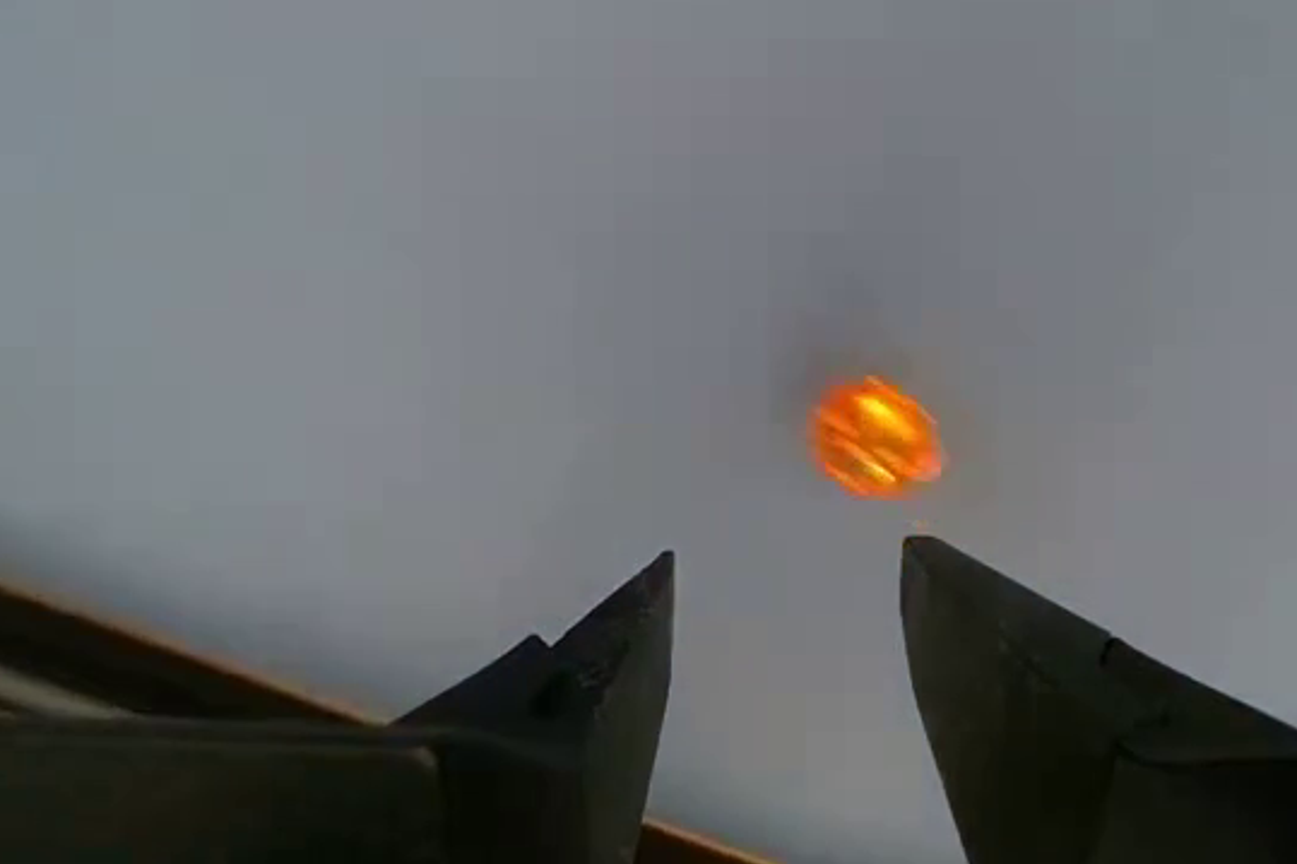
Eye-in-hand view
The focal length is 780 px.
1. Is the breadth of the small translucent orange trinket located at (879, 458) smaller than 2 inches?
Yes
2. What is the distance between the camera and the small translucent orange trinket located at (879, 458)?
6.0 inches
